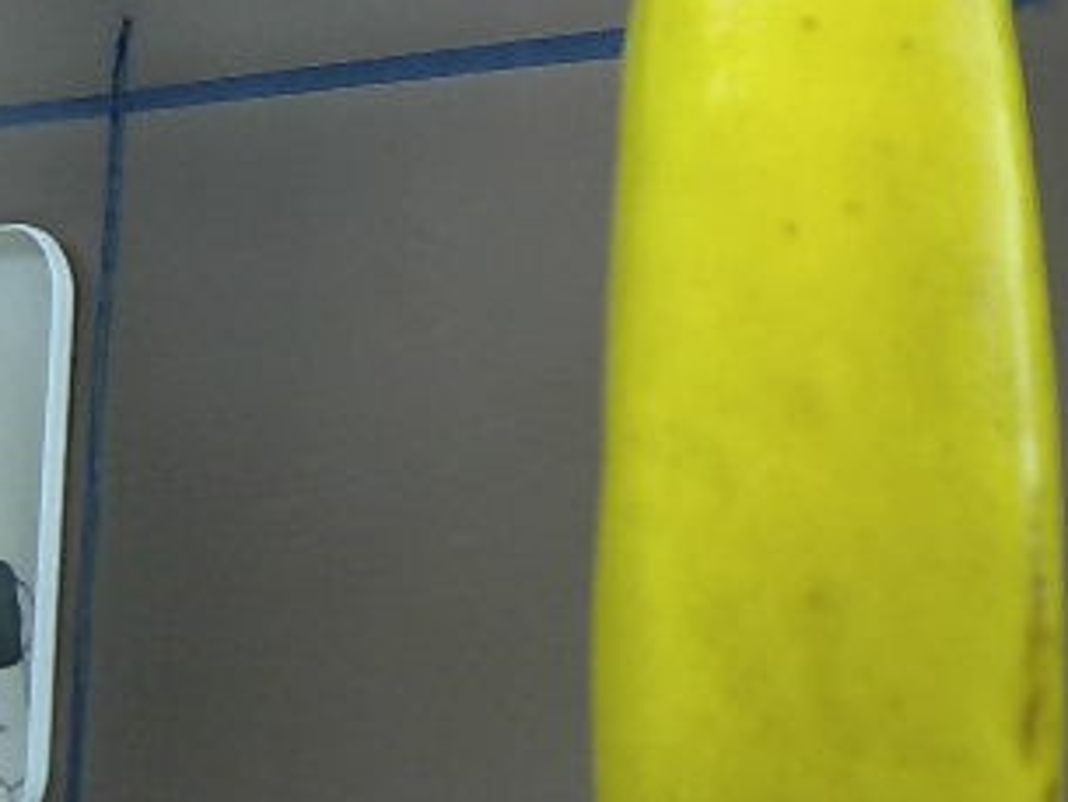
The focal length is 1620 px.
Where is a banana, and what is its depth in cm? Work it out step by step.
Position in the image: (831, 607)
Edge pixels: (607, 379), (1052, 379)
Apparent size = 1052 - 607 = 445 px
Physical size ≈ 3.2 cm
Distance = focal length · physical size / apparent size = 1620 · 3.2 / 445 = 11.6 cm
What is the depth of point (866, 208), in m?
0.113
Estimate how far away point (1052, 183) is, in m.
0.446
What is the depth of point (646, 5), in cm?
13.0
